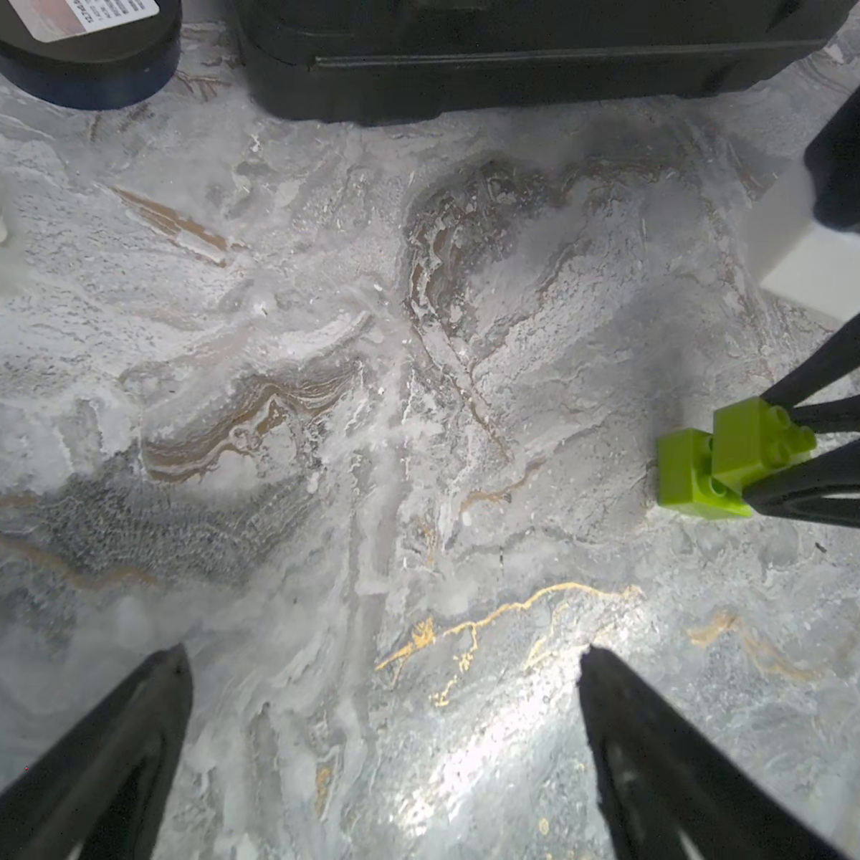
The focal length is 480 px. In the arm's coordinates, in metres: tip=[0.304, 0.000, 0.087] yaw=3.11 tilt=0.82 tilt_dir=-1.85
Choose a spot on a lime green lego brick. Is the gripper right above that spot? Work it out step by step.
Lime green lego brick: at (761, 443)
Spot straight below the gripper: (327, 635)
Offset right in the image: about 0.168 m
Offset up in the image: about 0.065 m
Image right, in the arm's axes = (cos(yaw), sin(yaw)) = (cos(3.11), sin(3.11)) = (-1.000, 0.032)
Image up, in the arm's axes = (-sin(yaw), cos(yaw)) = (-0.032, -1.000)
Move = offset right * image right + offset up * image up = 0.168 * (-1.000, 0.032) + 0.065 * (-0.032, -1.000) = (-0.170, -0.060) m
Target = tip + move = (0.304, 0.000) + (-0.170, -0.060) = (0.134, -0.060) m
Length of the move = sqrt((-0.170)^2 + (-0.060)^2) = 0.180 m
Lined up (within 0.02 m)? 0.180 >= 0.02, so no
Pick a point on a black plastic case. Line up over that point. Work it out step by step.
Black plastic case: at (369, 61)
Spot straight below the gripper: (327, 635)
Offset right in the image: about 0.003 m
Offset up in the image: about 0.198 m
Image right, in the arm's axes = (cos(yaw), sin(yaw)) = (cos(3.11), sin(3.11)) = (-1.000, 0.032)
Image up, in the arm's axes = (-sin(yaw), cos(yaw)) = (-0.032, -1.000)
Move = offset right * image right + offset up * image up = 0.003 * (-1.000, 0.032) + 0.198 * (-0.032, -1.000) = (-0.009, -0.198) m
Target = tip + move = (0.304, 0.000) + (-0.009, -0.198) = (0.295, -0.198) m
Length of the move = sqrt((-0.009)^2 + (-0.198)^2) = 0.198 m
Lined up already (within 0.02 m)? 0.198 >= 0.02, so no
